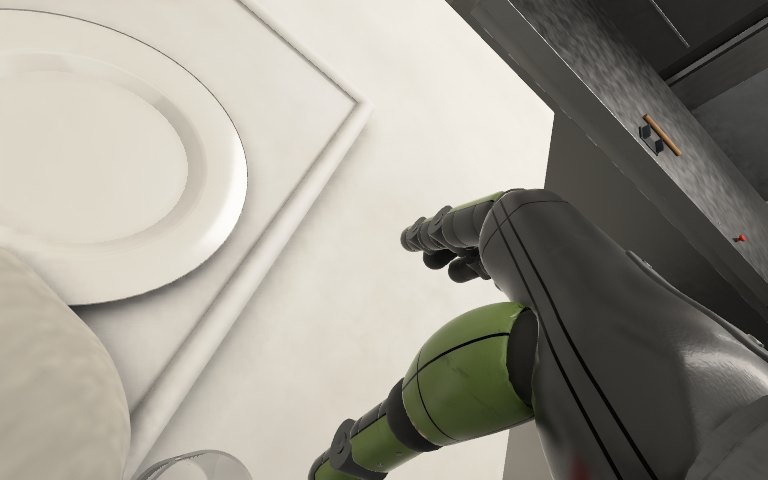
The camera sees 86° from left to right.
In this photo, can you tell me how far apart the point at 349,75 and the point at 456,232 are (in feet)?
1.853

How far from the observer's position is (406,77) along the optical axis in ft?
2.459

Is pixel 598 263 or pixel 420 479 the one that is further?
pixel 420 479

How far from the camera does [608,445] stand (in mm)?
66

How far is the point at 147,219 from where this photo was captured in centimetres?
36.9

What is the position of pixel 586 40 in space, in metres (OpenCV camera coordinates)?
(0.813, -0.801, 1.665)

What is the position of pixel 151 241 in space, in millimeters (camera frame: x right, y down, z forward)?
(-199, 1, 355)

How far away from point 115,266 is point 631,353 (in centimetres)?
36.6

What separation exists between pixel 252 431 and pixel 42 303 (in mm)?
201

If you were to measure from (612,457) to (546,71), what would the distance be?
140.5cm

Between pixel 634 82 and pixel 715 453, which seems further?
pixel 634 82

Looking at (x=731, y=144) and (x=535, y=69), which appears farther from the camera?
(x=731, y=144)

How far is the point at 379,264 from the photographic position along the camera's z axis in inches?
21.44

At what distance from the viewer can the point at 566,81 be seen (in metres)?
1.274

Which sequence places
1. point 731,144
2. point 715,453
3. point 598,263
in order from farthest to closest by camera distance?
1. point 731,144
2. point 598,263
3. point 715,453

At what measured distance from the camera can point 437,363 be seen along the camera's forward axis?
105 mm

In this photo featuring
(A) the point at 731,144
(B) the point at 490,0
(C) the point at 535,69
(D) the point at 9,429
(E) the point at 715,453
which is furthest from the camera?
(A) the point at 731,144

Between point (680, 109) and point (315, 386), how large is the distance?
2.482 m

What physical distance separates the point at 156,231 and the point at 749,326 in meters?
2.290

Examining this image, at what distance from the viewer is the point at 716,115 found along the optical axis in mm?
2360

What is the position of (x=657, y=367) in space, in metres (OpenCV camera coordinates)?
(0.044, 0.021, 0.067)

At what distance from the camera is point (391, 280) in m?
0.545

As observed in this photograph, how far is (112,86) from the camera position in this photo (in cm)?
39.9
